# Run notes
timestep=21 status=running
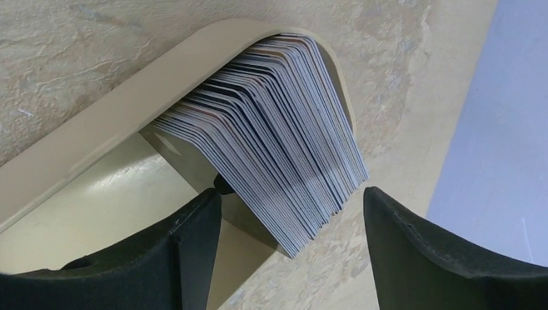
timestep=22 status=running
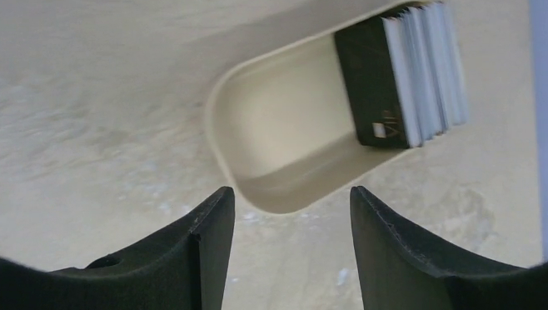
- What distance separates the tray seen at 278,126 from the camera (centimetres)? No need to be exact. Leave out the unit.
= 27
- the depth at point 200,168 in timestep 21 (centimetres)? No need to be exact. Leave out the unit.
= 15
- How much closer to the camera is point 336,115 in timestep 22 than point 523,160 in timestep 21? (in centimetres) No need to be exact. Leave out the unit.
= 5
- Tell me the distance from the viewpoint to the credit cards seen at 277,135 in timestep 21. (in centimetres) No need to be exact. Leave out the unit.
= 13
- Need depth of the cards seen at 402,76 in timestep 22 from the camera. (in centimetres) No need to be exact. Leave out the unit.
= 23
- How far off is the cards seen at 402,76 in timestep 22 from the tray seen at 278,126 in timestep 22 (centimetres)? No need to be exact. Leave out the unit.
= 9
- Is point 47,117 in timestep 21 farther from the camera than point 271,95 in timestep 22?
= no
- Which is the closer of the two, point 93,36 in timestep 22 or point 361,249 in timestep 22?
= point 361,249 in timestep 22
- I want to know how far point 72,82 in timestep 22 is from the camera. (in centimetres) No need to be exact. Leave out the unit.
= 22
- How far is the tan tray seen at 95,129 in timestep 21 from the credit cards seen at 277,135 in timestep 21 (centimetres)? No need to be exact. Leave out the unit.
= 6
